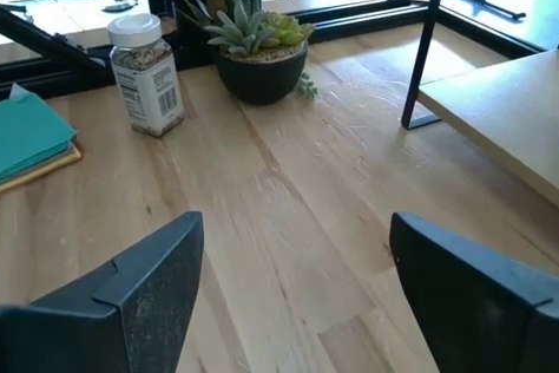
Of the two objects, the white-lidded spice jar located at (142,56) and the white lid located at (133,30), the one with the shorter real length is the white lid.
direction to move the white-lidded spice jar located at (142,56) to reach the potted plant located at (260,38), left or right: right
The white-lidded spice jar located at (142,56) is offset from the white lid located at (133,30), in the camera's directions, by 0.4 centimeters right, 1.9 centimeters down and 1.1 centimeters forward.
